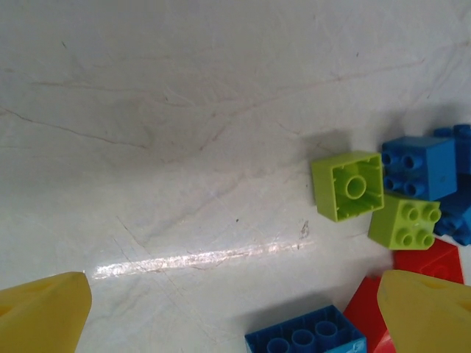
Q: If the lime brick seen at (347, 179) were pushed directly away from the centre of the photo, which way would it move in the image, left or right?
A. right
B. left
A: A
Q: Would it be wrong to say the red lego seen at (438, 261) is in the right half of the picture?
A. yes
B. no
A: B
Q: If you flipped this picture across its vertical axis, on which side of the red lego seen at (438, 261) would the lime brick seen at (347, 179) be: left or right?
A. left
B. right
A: B
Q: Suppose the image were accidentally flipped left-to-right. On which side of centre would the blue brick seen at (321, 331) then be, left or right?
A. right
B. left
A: B
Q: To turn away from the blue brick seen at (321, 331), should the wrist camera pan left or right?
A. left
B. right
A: A
